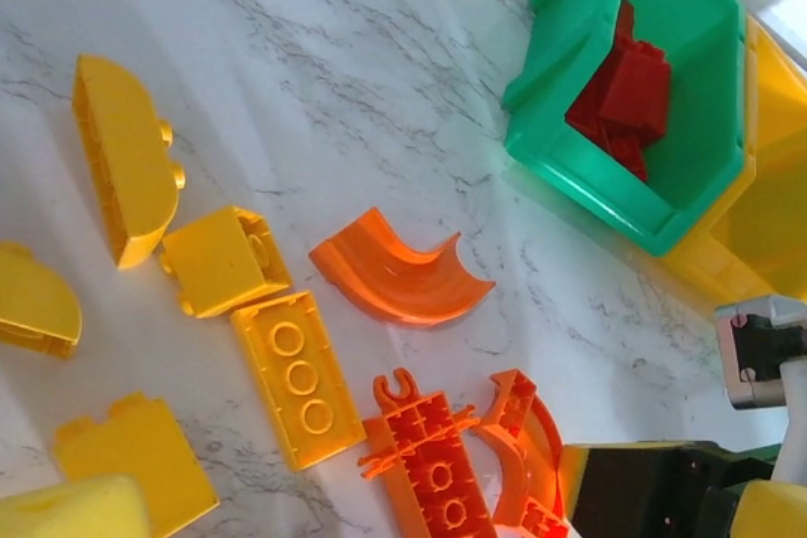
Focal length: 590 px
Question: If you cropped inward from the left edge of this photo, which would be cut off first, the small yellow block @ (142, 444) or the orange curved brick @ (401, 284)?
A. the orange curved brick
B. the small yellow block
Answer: B

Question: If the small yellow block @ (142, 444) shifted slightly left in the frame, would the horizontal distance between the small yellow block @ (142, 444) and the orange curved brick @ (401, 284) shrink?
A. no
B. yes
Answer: A

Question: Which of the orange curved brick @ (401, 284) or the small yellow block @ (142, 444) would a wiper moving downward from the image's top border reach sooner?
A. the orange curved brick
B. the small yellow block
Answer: A

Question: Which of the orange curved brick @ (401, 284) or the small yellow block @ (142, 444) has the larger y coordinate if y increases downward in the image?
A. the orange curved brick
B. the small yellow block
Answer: B

